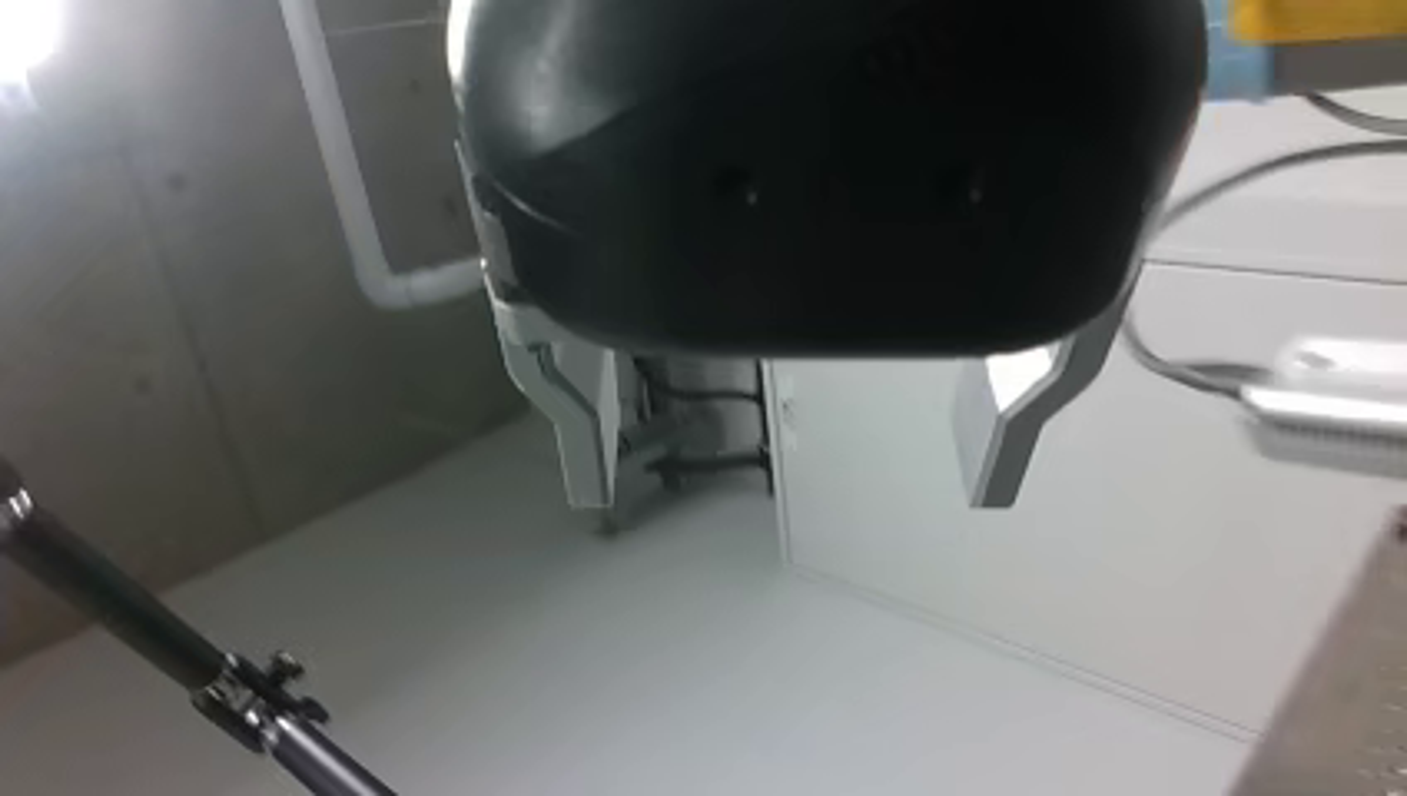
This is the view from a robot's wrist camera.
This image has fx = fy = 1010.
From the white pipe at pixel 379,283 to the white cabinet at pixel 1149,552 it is 1252 millimetres.
